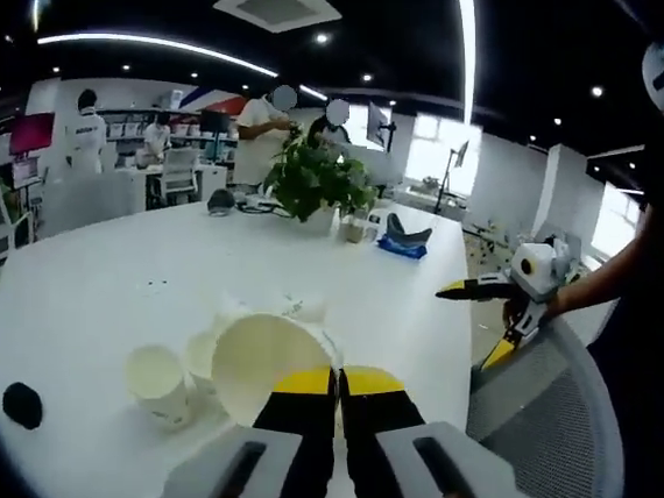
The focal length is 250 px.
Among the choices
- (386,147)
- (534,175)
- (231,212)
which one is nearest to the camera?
(231,212)

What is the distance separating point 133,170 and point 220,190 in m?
2.21

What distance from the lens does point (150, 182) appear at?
2248 mm

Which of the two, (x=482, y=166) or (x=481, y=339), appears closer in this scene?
(x=481, y=339)

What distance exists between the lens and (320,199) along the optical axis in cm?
81.6

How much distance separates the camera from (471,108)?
11.386 feet

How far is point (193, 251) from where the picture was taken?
2.000 ft

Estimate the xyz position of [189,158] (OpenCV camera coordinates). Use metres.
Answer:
(-1.734, -1.098, 2.515)

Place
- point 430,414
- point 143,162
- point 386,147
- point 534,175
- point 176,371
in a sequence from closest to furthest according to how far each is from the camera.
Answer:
point 176,371, point 430,414, point 386,147, point 143,162, point 534,175

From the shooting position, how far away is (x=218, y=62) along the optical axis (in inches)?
131.24

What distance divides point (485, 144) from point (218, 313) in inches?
217.87

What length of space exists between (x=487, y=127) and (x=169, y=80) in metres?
6.66

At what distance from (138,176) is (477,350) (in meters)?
3.61

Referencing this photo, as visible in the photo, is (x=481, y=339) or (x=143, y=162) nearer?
(x=481, y=339)

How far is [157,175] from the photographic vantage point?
7.452 feet

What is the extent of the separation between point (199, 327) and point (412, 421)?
1.291 feet

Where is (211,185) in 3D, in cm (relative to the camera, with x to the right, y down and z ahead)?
(-155.4, -82.0, 286.2)

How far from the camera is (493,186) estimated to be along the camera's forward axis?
410.8 centimetres

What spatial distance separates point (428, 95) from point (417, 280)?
501.4cm

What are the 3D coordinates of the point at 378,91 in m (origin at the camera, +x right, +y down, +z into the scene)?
(0.968, -3.368, 4.463)

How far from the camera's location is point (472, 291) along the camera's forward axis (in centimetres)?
33.7

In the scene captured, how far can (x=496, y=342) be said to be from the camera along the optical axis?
65.32 inches

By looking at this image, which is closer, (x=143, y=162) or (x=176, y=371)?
(x=176, y=371)
